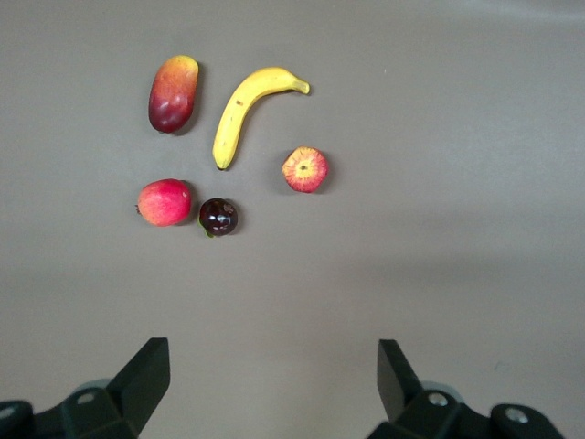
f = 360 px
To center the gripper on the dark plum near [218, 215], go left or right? left
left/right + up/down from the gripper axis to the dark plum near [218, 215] 0.110 meters left; 0.041 meters up
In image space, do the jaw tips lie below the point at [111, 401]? no
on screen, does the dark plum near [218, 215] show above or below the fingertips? above
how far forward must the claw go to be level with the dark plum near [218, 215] 0.389 meters
